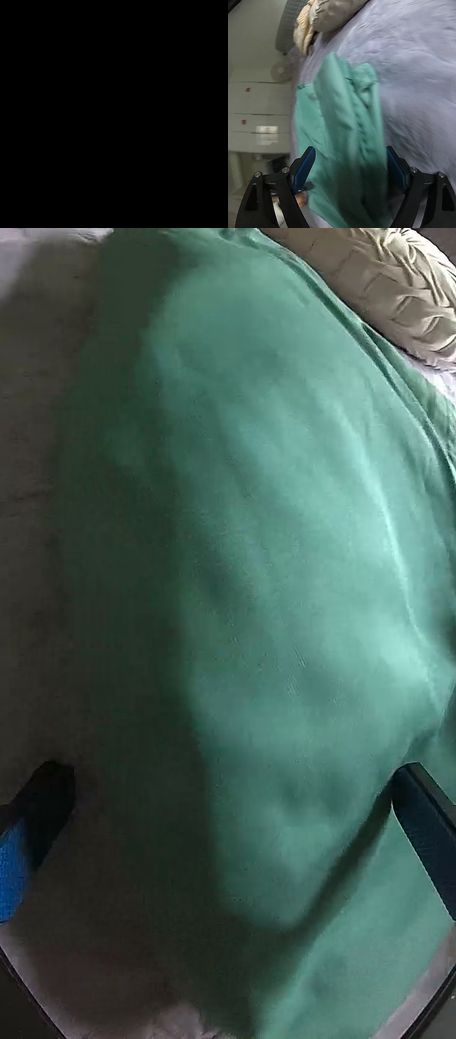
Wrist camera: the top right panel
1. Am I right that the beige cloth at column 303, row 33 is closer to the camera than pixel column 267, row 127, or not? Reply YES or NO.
YES
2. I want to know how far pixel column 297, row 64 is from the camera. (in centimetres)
Approximately 119.9 centimetres.
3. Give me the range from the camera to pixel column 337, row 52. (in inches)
Its depth is about 8.9 inches.
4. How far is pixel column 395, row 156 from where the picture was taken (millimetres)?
It's roughly 80 millimetres from the lens.
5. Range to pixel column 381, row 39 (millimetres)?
Its depth is about 105 millimetres.
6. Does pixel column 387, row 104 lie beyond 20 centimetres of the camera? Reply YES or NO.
NO
